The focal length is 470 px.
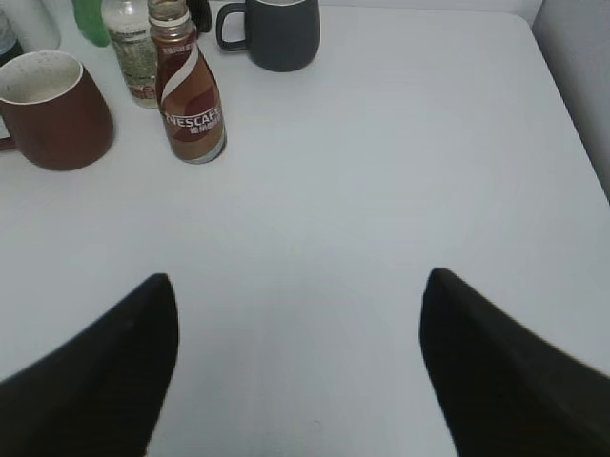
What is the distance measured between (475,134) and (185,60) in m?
0.299

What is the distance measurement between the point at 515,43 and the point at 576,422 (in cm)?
62.4

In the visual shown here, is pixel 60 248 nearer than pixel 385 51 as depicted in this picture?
Yes

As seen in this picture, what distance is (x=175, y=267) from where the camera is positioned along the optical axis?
39.0 cm

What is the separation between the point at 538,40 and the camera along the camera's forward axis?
63.6 centimetres

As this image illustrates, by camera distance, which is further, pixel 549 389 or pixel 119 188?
pixel 119 188

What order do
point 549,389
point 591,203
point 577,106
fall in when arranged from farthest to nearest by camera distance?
point 577,106
point 591,203
point 549,389

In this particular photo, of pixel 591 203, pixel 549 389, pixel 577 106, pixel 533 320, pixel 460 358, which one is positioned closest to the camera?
pixel 549 389

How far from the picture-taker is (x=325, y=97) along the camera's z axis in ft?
1.718

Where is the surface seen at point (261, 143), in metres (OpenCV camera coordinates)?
(-0.047, -0.069, 0.479)

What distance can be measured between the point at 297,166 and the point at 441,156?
0.476ft

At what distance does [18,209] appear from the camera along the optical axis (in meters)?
0.422

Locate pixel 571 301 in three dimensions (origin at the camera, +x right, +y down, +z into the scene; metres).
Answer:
(0.212, 0.073, 0.378)

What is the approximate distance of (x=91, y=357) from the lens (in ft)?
0.259

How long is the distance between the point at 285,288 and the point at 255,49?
0.968 ft

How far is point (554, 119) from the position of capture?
0.507m

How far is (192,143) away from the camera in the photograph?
43.2cm

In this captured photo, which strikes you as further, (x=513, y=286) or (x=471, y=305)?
(x=513, y=286)

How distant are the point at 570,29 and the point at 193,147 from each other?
470mm

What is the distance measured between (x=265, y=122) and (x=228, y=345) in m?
0.244

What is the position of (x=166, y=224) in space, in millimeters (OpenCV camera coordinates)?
(-125, 12, 415)

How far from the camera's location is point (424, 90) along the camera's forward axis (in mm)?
533

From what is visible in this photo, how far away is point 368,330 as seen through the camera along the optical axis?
35.9 centimetres
